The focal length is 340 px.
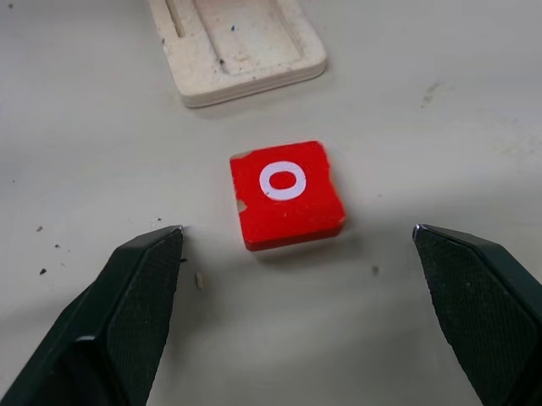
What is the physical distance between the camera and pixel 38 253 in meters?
0.10

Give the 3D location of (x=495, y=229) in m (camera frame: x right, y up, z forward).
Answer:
(0.073, -0.008, 0.105)

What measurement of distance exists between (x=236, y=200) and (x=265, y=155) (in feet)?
0.06

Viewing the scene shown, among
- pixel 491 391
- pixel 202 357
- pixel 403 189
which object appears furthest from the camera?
pixel 403 189

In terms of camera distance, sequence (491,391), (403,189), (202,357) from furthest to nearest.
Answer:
1. (403,189)
2. (202,357)
3. (491,391)

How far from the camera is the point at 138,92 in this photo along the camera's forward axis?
123 millimetres

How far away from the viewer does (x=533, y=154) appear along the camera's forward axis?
0.387 feet

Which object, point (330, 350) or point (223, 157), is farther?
point (223, 157)

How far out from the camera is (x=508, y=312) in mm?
63

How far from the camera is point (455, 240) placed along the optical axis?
3.15 inches

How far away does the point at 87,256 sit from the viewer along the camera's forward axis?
99 millimetres

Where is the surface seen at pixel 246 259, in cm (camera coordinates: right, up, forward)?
(-0.6, -1.7, 10.0)

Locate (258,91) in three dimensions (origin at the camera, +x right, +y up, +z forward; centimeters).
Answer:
(-0.3, 4.2, 12.5)

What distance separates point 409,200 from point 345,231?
0.079ft

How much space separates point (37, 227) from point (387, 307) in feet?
0.35

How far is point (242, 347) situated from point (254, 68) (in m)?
0.10

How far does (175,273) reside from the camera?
89 mm

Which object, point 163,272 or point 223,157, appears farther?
point 223,157

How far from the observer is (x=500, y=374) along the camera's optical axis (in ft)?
0.21

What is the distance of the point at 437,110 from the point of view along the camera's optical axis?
125 mm

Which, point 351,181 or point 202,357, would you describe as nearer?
point 202,357

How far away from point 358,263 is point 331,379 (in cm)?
3.3

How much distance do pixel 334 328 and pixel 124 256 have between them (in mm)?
58
